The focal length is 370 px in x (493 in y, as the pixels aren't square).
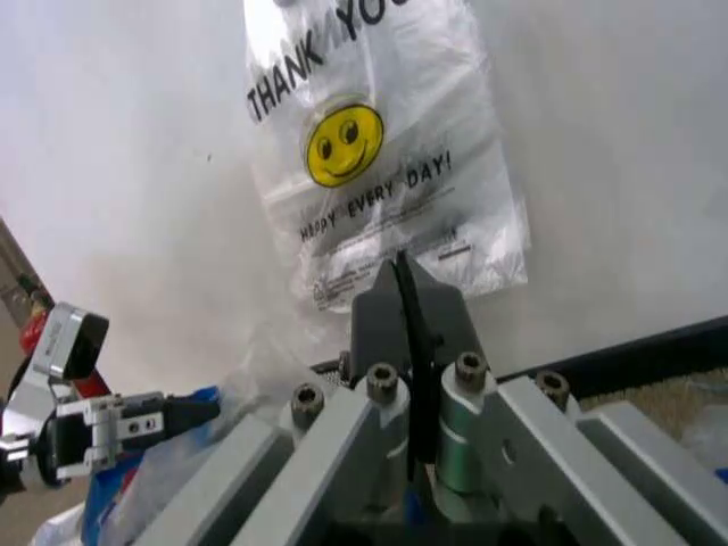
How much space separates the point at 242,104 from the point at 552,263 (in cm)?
43.5

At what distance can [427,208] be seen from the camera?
1.350 feet

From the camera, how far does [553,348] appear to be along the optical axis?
497 millimetres

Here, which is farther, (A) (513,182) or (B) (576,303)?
(B) (576,303)

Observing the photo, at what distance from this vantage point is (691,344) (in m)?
0.437

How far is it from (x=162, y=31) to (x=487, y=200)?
0.468m

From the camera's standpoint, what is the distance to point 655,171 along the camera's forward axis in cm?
39.3

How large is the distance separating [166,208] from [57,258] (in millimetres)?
326

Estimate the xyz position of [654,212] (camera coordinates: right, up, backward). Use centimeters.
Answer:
(32.0, 5.3, -40.6)

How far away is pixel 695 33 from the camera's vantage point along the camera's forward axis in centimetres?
34.7

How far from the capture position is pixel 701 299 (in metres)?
0.423

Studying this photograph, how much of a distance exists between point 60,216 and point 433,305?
0.840 metres

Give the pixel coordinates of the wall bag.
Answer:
(382, 232)

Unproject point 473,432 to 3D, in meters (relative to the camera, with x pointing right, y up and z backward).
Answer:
(0.026, -0.028, -0.087)

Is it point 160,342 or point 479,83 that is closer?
point 479,83

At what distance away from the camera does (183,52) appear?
1.664ft

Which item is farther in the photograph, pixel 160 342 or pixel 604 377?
pixel 160 342

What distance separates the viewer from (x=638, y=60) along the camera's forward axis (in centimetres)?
36.5
